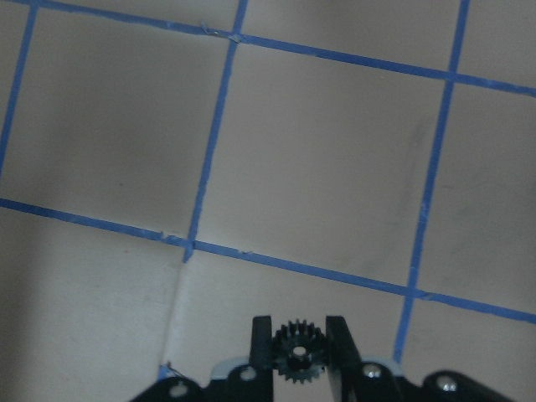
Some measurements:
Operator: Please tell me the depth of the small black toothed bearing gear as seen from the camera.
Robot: 5.8 in
